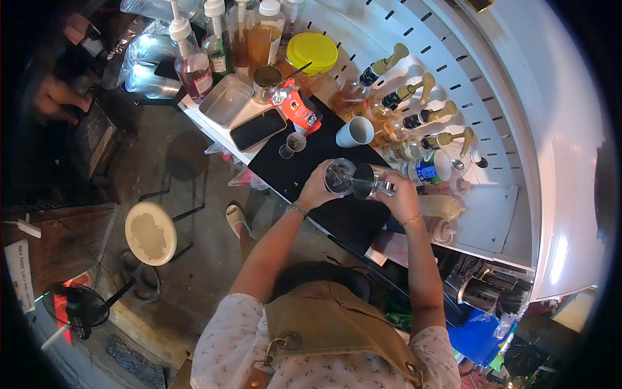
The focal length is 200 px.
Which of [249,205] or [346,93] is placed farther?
[249,205]

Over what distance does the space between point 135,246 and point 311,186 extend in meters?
0.862

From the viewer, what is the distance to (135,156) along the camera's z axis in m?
0.995

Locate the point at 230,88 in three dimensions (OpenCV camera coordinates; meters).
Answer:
(-0.208, -0.287, 0.473)

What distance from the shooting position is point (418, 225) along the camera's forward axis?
1.024ft

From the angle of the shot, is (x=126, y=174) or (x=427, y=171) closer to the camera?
(x=427, y=171)

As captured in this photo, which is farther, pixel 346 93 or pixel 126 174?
pixel 126 174

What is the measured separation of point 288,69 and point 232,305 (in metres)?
0.544

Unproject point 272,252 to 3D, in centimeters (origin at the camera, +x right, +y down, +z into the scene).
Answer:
(-6.3, 11.6, 37.1)

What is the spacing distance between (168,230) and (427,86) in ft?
3.217

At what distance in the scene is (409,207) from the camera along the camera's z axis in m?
0.321

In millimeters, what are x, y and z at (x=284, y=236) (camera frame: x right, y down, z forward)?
(-45, 90, 407)

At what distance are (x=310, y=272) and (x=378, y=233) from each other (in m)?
0.282

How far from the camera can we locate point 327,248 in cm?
135.3

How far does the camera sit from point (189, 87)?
1.374 ft

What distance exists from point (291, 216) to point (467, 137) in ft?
1.394

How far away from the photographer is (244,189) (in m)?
1.254

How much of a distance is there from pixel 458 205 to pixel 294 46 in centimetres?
57.5

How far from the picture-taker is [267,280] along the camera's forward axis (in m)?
0.332

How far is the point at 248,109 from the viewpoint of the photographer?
518mm

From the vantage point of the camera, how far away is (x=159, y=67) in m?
0.278
